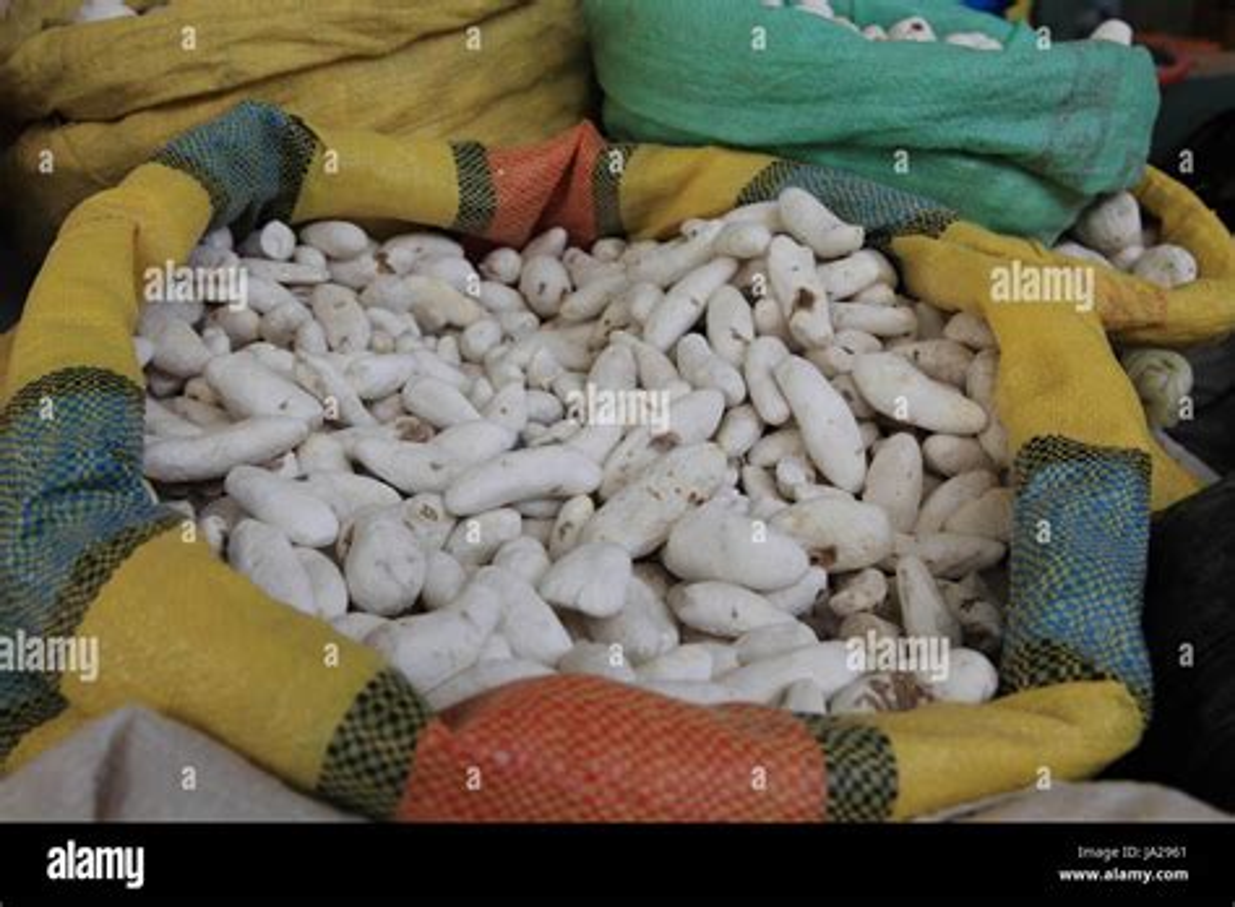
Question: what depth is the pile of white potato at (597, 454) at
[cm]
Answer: 120.4 cm.

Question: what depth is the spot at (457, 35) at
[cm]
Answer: 148.4 cm.

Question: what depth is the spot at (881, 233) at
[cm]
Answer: 134.2 cm.

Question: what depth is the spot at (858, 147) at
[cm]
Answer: 143.3 cm.

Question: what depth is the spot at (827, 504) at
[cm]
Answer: 116.5 cm.

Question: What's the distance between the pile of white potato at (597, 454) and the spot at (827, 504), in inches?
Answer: 5.2 in.

